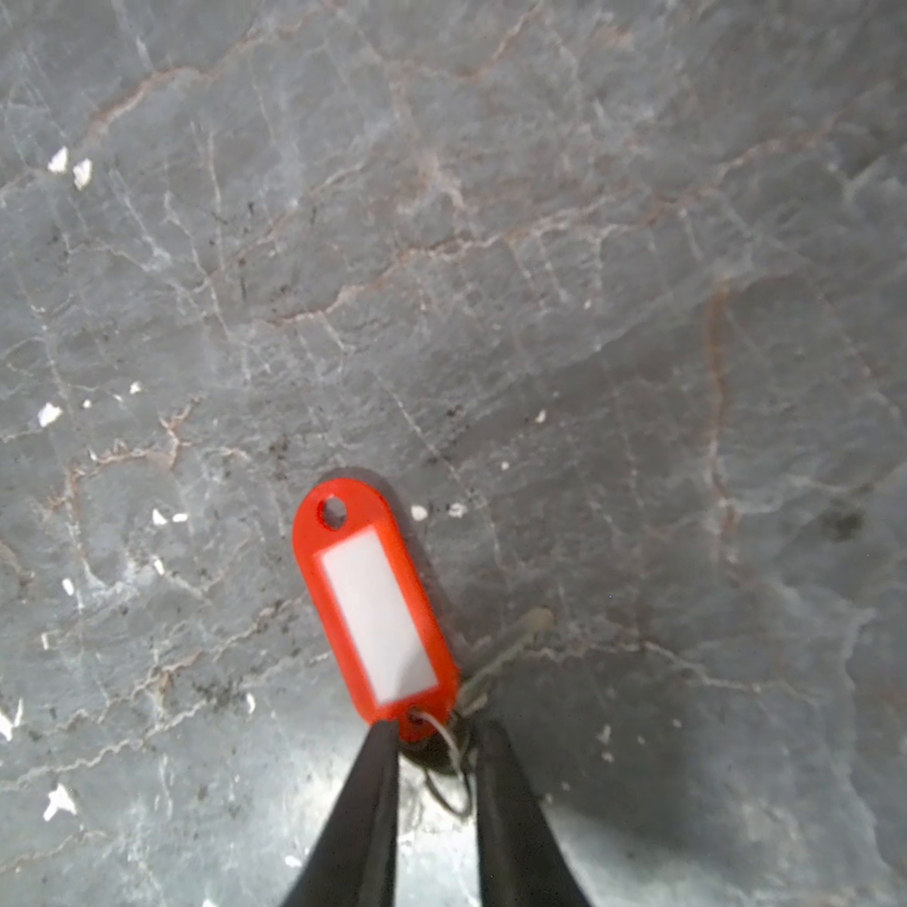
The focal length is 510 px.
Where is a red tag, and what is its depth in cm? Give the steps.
Location: (389, 647)
Edges: (325, 631), (423, 589)
Size in pixels = √((423 - 325)² + (631 - 589)²) = 107 px
Physical size ≈ 2.2 cm
Distance from the camera = focal length × physical size / size in pixels = 510 × 2.2 / 107 = 10.5 cm
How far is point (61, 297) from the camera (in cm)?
11.7
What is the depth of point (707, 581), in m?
0.085
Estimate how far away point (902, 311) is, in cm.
7.6
